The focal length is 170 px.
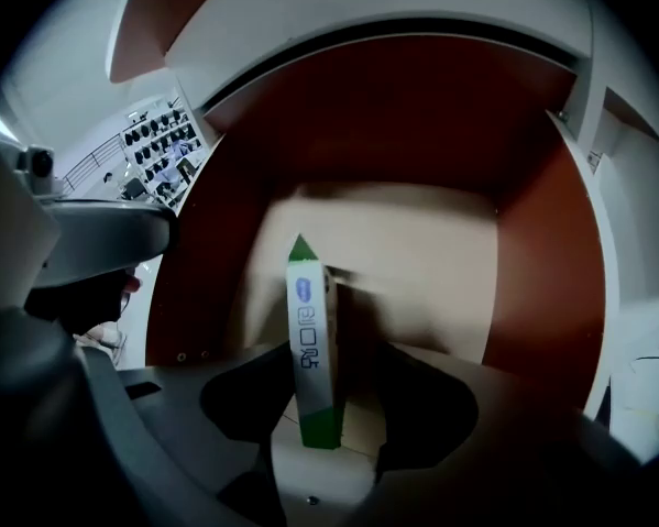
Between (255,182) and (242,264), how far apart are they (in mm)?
113

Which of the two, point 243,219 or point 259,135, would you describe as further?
point 243,219

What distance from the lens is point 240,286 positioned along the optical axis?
0.197 meters

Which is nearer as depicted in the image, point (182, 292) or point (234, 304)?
point (182, 292)

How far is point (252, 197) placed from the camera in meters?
0.203

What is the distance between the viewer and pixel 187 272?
0.462 feet

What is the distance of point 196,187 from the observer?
13.7 centimetres

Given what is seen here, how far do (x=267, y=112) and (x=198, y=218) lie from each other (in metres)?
0.125

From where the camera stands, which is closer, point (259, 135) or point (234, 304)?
point (259, 135)

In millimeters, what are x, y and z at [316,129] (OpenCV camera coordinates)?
(-13, -126, 131)

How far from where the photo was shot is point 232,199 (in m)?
0.179

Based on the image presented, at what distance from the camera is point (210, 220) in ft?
0.519

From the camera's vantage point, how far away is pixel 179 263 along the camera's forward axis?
133 mm

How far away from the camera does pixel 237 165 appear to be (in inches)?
6.83

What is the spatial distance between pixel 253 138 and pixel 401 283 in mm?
218

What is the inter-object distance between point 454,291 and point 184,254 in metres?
0.255

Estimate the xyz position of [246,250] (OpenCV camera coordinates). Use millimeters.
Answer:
(-109, -17, 206)

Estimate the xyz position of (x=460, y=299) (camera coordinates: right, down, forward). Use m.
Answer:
(0.111, 0.031, 0.118)

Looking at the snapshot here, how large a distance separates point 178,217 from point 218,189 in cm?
5.5

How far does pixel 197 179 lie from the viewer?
136mm

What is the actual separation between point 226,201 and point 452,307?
0.838ft
